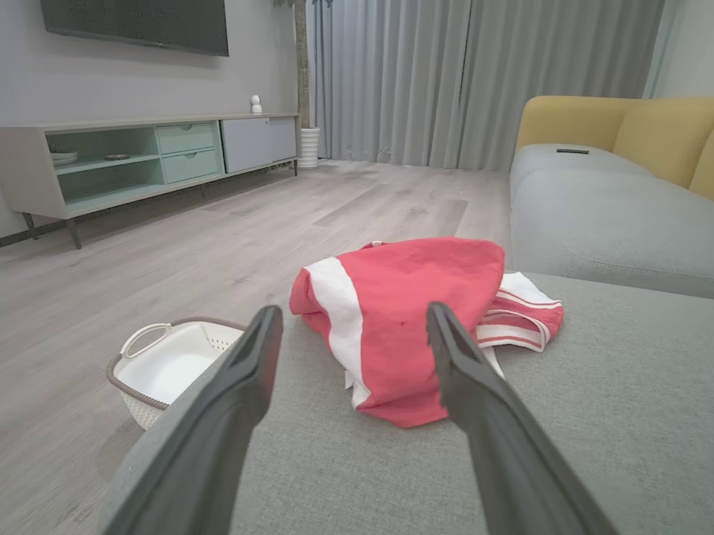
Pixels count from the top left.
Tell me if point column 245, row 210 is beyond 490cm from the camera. No
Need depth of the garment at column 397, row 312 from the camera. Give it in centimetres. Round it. 29
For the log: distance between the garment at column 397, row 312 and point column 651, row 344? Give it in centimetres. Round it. 26
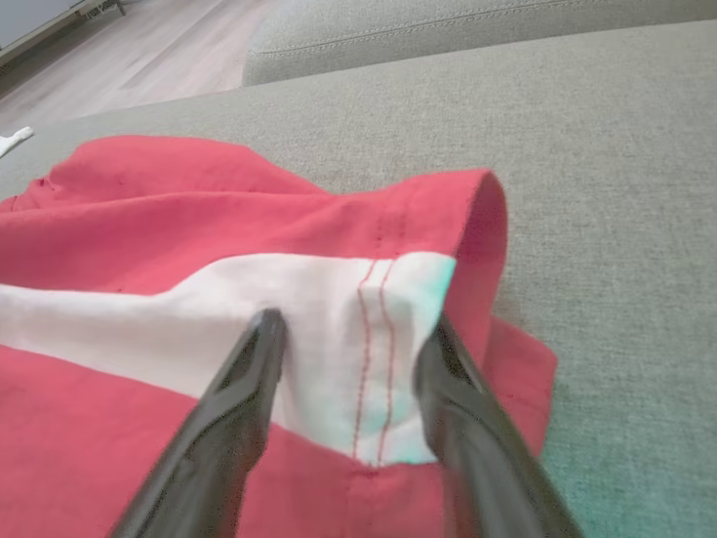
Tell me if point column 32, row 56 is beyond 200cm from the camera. Yes
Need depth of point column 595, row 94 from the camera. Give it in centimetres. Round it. 24
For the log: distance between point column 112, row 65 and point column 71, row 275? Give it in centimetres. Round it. 230
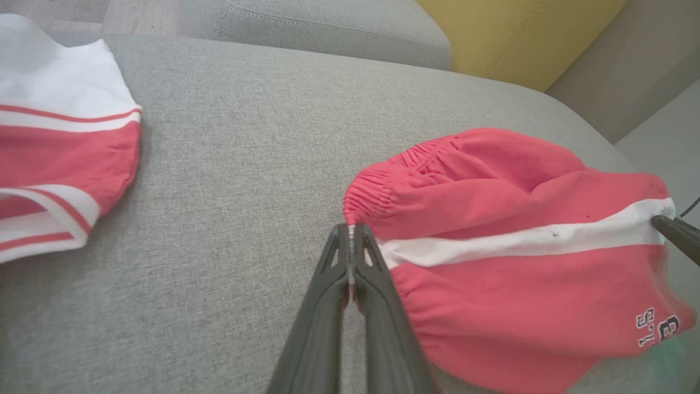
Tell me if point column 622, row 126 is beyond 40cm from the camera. Yes
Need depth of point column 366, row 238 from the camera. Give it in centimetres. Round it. 9
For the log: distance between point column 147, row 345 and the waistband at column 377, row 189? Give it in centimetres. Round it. 12
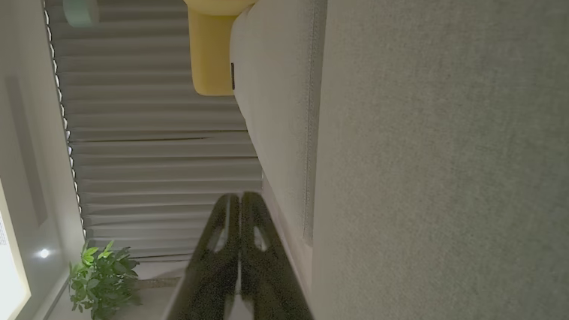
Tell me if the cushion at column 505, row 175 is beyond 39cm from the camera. No
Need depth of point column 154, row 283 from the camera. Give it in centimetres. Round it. 367
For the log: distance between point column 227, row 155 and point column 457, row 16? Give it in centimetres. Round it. 402
